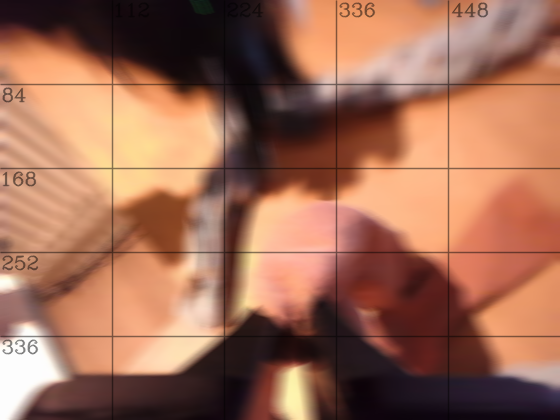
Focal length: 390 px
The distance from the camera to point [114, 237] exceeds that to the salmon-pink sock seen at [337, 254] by 127.6 centimetres.
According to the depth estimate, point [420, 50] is 41.2 centimetres from the camera.
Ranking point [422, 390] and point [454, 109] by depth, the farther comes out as point [454, 109].
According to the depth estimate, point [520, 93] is 39.4 centimetres from the camera.
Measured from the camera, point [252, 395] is 7.6 centimetres away.
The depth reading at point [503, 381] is 5.6 centimetres.
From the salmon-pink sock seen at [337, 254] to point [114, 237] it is 142.1 centimetres.
